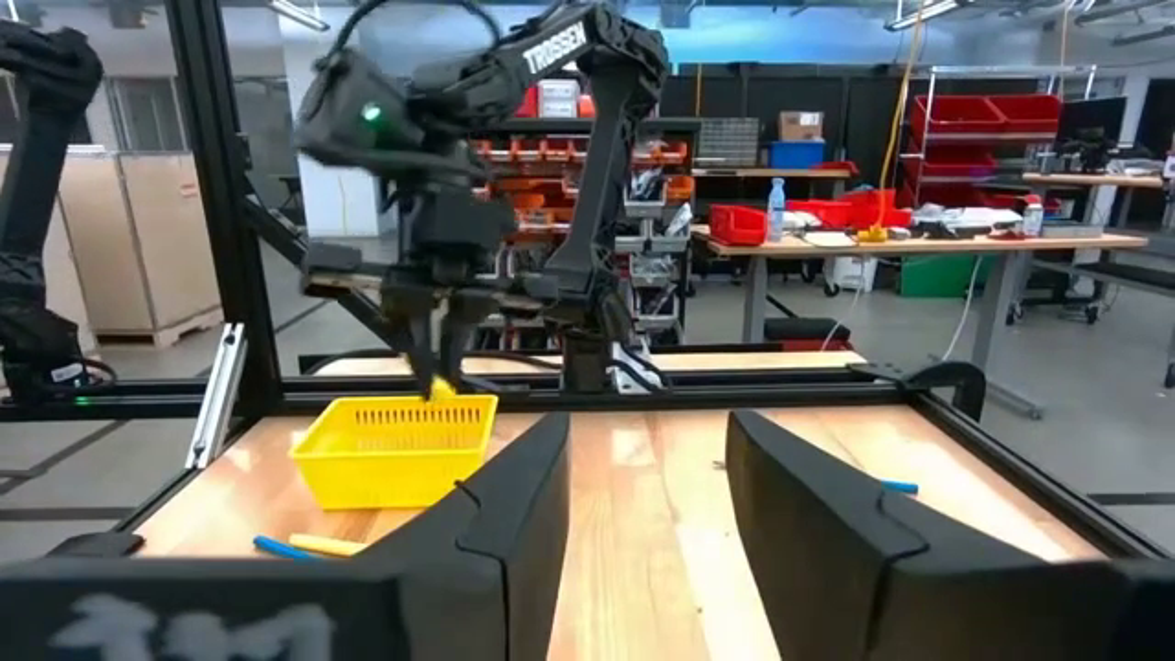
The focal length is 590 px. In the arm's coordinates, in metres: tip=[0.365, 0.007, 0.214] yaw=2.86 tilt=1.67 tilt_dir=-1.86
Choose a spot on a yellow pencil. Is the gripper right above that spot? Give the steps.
Yellow pencil: pixel (320, 544)
Where the gripper would land: below the image
Error right in the image ≈ -0.211 m
Error up in the image ≈ 0.271 m
Image right, in the arm's axes = (cos(yaw), sin(yaw)) = (cos(2.86), sin(2.86)) = (-0.961, 0.278)
Image up, in the arm's axes = (-sin(yaw), cos(yaw)) = (-0.278, -0.961)
Move = error right × image right + error up × image up = -0.211 × (-0.961, 0.278) + 0.271 × (-0.278, -0.961) = (0.127, -0.319) m
Goal = tip + move = (0.365, 0.007) + (0.127, -0.319) = (0.492, -0.312) m
Length of the move = √(0.127² + (-0.319)²) = 0.343 m
Lined up (within 0.02 m)? 0.343 ≥ 0.02, so no
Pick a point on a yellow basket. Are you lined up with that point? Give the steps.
Yellow basket: pixel (386, 461)
Where the gripper would land: below the image
Error right in the image ≈ -0.171 m
Error up in the image ≈ 0.313 m
Image right, in the arm's axes = (cos(yaw), sin(yaw)) = (cos(2.86), sin(2.86)) = (-0.961, 0.278)
Image up, in the arm's axes = (-sin(yaw), cos(yaw)) = (-0.278, -0.961)
Move = error right × image right + error up × image up = -0.171 × (-0.961, 0.278) + 0.313 × (-0.278, -0.961) = (0.077, -0.348) m
Goal = tip + move = (0.365, 0.007) + (0.077, -0.348) = (0.442, -0.341) m
Length of the move = √(0.077² + (-0.348)²) = 0.356 m
Lined up (within 0.02 m)? 0.356 ≥ 0.02, so no
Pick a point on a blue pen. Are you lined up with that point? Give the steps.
Blue pen: pixel (267, 542)
Where the gripper would land: below the image
Error right in the image ≈ -0.251 m
Error up in the image ≈ 0.273 m
Image right, in the arm's axes = (cos(yaw), sin(yaw)) = (cos(2.86), sin(2.86)) = (-0.961, 0.278)
Image up, in the arm's axes = (-sin(yaw), cos(yaw)) = (-0.278, -0.961)
Move = error right × image right + error up × image up = -0.251 × (-0.961, 0.278) + 0.273 × (-0.278, -0.961) = (0.165, -0.332) m
Goal = tip + move = (0.365, 0.007) + (0.165, -0.332) = (0.530, -0.325) m
Length of the move = √(0.165² + (-0.332)²) = 0.371 m
Lined up (within 0.02 m)? 0.371 ≥ 0.02, so no
